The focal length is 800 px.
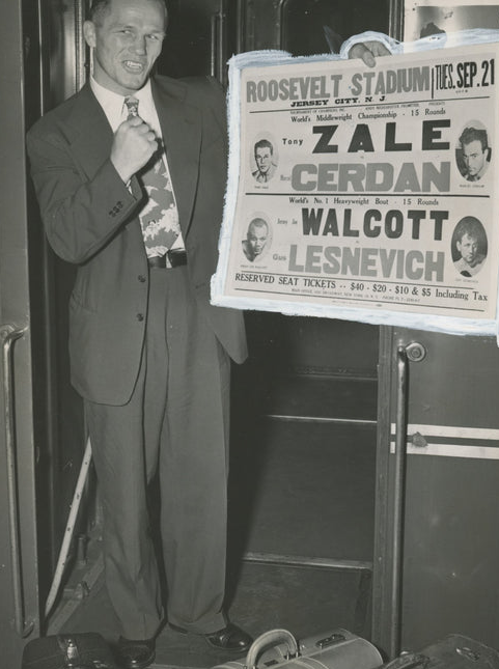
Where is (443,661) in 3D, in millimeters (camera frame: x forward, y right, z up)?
(2115, 512, -862)

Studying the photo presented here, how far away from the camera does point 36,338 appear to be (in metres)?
3.07

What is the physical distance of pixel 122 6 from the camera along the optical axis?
232cm

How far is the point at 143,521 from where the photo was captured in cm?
270

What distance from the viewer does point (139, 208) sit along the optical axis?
8.28 ft

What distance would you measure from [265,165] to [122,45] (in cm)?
60

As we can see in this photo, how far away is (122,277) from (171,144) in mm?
447

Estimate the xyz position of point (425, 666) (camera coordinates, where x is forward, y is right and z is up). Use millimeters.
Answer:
(2094, 460, -867)

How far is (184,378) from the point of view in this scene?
2.64 meters

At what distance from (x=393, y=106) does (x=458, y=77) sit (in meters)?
0.17

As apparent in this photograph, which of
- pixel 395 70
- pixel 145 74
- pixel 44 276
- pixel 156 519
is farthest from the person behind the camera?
pixel 156 519

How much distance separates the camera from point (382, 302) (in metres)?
2.10

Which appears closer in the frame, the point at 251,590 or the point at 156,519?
the point at 251,590

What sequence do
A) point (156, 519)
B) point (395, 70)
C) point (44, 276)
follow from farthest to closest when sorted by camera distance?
point (156, 519) → point (44, 276) → point (395, 70)

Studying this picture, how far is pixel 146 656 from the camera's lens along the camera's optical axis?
8.97ft

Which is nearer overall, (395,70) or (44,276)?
(395,70)

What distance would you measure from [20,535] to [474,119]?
1815 millimetres

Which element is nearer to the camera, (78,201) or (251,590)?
(78,201)

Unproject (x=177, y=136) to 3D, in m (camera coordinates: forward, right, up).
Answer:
(2.53, -0.23, 0.63)

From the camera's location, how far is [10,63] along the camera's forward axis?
230cm

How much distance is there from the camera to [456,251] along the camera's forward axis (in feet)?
6.62

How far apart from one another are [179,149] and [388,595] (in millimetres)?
1496

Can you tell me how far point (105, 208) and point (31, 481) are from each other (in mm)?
889
